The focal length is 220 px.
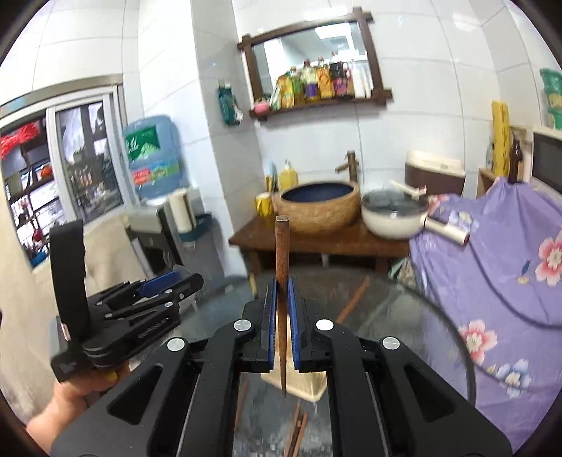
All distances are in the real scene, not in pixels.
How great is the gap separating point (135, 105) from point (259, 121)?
0.79 meters

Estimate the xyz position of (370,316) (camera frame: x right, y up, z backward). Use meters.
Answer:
(0.220, -0.220, -0.467)

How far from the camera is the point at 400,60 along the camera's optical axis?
2.341ft

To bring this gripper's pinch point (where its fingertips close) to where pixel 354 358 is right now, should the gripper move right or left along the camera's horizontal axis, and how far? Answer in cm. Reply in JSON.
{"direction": "right", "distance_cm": 2.4}

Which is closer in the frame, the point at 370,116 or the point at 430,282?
the point at 430,282

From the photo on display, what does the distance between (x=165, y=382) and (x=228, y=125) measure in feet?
3.65

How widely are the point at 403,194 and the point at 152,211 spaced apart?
3.505 feet

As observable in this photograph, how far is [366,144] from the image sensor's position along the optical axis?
39.41 inches

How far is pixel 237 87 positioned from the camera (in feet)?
3.33

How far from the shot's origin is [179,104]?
2.816 feet

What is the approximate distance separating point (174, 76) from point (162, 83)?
4.28 inches

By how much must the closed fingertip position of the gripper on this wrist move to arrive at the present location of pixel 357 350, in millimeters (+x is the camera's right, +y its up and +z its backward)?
(26, -7, 66)

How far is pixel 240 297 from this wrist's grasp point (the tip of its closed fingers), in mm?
541

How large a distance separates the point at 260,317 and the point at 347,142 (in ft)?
3.69

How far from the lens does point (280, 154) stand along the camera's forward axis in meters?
1.22

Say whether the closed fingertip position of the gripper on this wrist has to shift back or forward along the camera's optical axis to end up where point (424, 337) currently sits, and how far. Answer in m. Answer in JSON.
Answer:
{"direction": "forward", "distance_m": 0.228}

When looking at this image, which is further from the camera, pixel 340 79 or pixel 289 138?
pixel 289 138

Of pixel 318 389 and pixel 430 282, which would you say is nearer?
pixel 318 389

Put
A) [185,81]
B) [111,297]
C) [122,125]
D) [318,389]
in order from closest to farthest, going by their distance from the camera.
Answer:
[111,297], [318,389], [185,81], [122,125]

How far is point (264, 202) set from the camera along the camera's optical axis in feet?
3.92

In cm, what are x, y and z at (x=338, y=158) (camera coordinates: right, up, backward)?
(31.2, 36.6, -109.8)

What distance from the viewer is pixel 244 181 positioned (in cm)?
114.0

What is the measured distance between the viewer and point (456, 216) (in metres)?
0.57

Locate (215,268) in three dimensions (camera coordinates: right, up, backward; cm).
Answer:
(-37.2, -24.0, -118.3)

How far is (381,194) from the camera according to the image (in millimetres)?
827

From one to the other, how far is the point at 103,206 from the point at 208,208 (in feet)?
2.02

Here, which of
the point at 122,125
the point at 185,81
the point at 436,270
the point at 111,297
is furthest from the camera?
the point at 122,125
